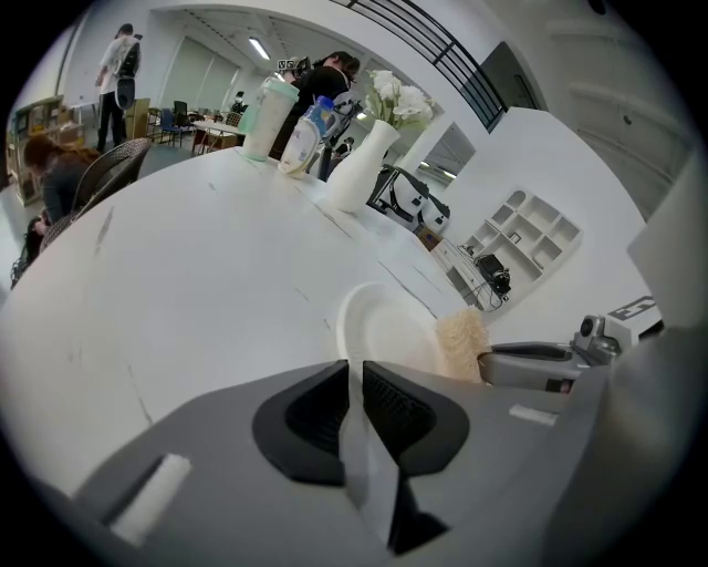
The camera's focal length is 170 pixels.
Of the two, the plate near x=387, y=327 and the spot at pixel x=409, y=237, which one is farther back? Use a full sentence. In this photo, of the plate near x=387, y=327 and the spot at pixel x=409, y=237, the more distant one is the spot at pixel x=409, y=237.
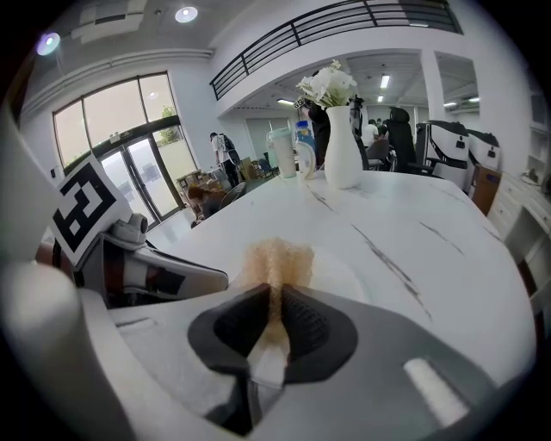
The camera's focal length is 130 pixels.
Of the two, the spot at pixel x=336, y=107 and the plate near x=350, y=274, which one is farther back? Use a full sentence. In this photo, of the spot at pixel x=336, y=107 and the plate near x=350, y=274, the more distant one is the spot at pixel x=336, y=107.
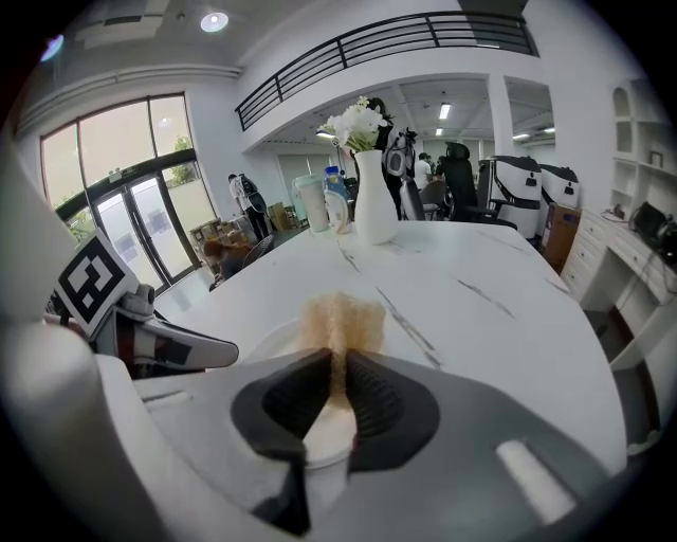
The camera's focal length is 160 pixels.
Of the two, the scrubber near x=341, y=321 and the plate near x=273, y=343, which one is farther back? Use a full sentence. In this photo, of the scrubber near x=341, y=321 and the plate near x=273, y=343, the more distant one is the plate.
